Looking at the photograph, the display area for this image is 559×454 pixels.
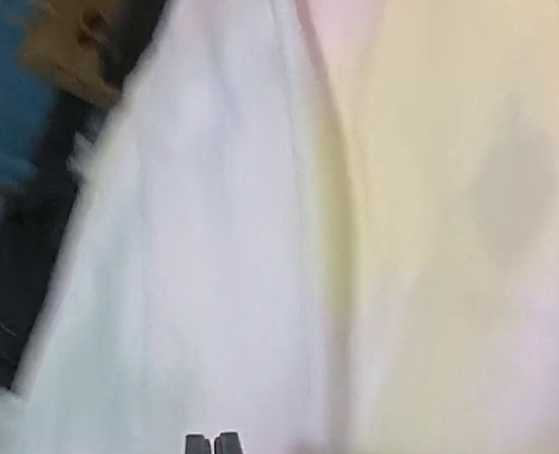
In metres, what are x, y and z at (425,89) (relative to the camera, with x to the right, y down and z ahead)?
(0.043, -0.041, 0.178)

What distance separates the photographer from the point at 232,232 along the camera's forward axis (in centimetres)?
23.4

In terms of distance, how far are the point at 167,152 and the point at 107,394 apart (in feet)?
0.395

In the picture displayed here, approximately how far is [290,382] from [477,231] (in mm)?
72

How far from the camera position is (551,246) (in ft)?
0.403

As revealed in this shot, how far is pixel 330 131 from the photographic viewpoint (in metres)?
0.208

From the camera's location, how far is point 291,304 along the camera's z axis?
19.0 centimetres

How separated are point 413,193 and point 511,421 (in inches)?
2.85

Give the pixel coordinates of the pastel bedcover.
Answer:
[485, 159]

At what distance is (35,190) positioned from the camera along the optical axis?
88.6 cm

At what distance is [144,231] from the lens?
11.52 inches

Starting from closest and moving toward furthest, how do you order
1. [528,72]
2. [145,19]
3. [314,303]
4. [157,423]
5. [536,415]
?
[536,415] < [528,72] < [314,303] < [157,423] < [145,19]

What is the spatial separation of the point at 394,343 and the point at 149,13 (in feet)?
2.230

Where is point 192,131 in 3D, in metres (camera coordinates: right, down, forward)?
(-0.040, -0.045, 0.287)

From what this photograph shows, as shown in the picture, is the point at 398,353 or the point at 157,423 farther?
the point at 157,423

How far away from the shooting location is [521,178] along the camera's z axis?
0.137 m

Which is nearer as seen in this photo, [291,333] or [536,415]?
[536,415]

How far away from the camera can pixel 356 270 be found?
6.94 inches
